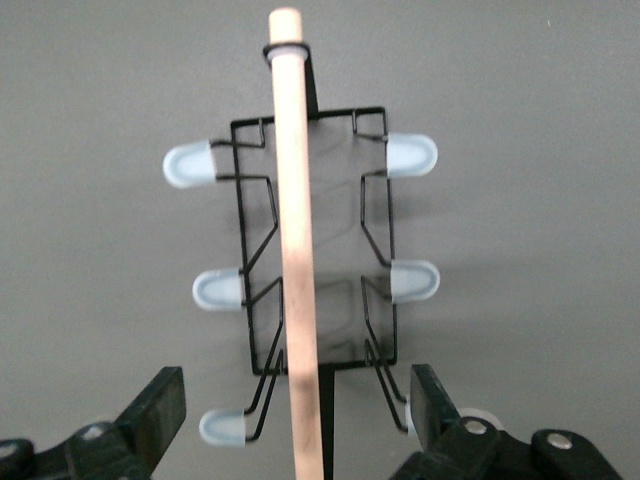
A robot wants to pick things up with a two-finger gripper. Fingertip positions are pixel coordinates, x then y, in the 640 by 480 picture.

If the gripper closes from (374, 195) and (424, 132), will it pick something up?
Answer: Yes

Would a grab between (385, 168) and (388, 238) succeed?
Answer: No

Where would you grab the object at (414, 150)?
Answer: [[399, 126], [399, 197]]

